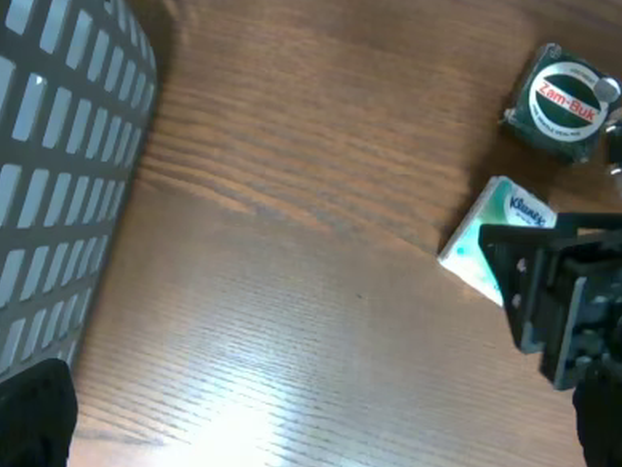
**You're trying to reach the green-and-white round label near (566, 107). Move left or right?**
right

**Suppose you drive the end effector forward by 12 cm. Would you still come up short of the green-and-white round label near (566, 107)? (yes/no)**
yes

